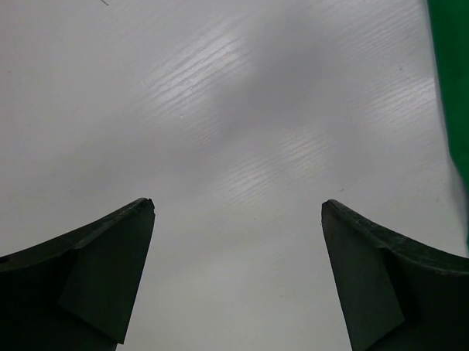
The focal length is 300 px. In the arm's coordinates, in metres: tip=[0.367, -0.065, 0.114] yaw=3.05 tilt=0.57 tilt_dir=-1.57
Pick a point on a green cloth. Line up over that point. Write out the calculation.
Green cloth: at (461, 5)
Where the gripper would land: (249, 150)
Error right in the picture: about 0.142 m
Error up in the picture: about 0.103 m
Picture right, in the arm's axes = (cos(yaw), sin(yaw)) = (cos(3.05), sin(3.05)) = (-0.996, 0.091)
Picture up, in the arm's axes = (-sin(yaw), cos(yaw)) = (-0.091, -0.996)
Move = error right * picture right + error up * picture up = 0.142 * (-0.996, 0.091) + 0.103 * (-0.091, -0.996) = (-0.151, -0.090) m
New position = tip + move = (0.367, -0.065) + (-0.151, -0.090) = (0.216, -0.155) m
Distance to move = sqrt((-0.151)^2 + (-0.090)^2) = 0.176 m
Already lined up (within 0.02 m)? 0.176 >= 0.02, so no
